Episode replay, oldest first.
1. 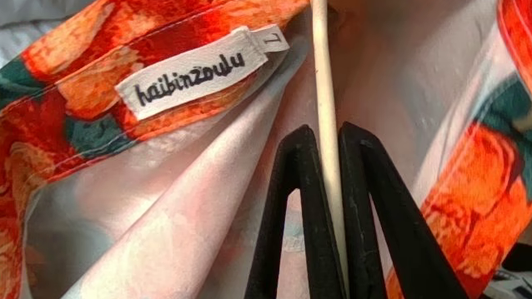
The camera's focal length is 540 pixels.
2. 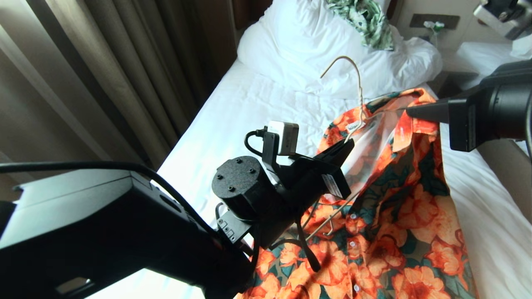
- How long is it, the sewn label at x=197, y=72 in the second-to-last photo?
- Approximately 5 cm.
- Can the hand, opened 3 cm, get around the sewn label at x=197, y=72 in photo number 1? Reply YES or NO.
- YES.
